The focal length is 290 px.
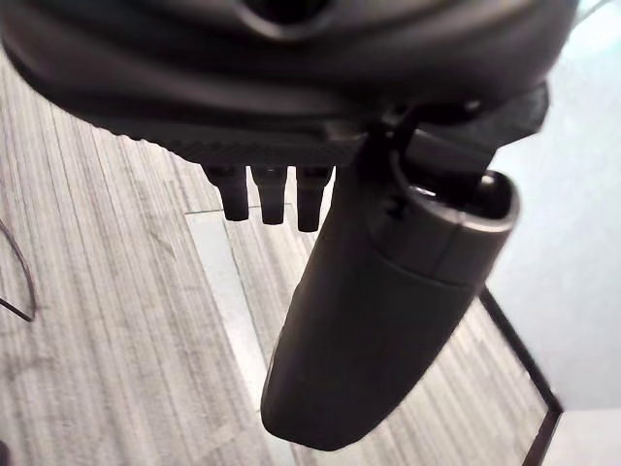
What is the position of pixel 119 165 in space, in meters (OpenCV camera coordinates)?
(-0.399, -0.160, 0.607)

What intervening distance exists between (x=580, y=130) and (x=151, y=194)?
130.1 cm

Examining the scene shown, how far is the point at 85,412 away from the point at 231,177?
21.21 inches

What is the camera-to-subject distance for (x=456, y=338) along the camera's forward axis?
1.063 metres

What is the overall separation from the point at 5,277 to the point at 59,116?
0.329 metres

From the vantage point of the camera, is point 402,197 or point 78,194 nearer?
point 402,197

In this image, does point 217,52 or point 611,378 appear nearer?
point 217,52

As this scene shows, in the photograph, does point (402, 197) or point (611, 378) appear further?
point (611, 378)

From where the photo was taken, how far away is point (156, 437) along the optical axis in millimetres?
483

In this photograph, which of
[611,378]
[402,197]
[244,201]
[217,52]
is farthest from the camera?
[611,378]

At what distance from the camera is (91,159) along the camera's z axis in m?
0.581

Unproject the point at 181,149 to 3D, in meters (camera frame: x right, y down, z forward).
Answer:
(-0.031, -0.022, 0.070)

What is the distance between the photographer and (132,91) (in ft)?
0.185

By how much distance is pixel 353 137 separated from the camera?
3.11 inches

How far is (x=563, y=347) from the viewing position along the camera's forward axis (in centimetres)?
111.2

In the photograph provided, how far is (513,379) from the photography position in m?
1.164

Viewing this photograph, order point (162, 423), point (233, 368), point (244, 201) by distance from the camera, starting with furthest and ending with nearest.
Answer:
point (233, 368)
point (162, 423)
point (244, 201)

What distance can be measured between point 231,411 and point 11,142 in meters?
0.635

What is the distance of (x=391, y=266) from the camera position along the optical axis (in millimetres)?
106

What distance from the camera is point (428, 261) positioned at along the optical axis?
109mm

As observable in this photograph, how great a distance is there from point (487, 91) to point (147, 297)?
60.7cm

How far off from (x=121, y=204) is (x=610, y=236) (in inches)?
56.23

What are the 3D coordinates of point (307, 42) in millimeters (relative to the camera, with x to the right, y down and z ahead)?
(-1, -44, 64)
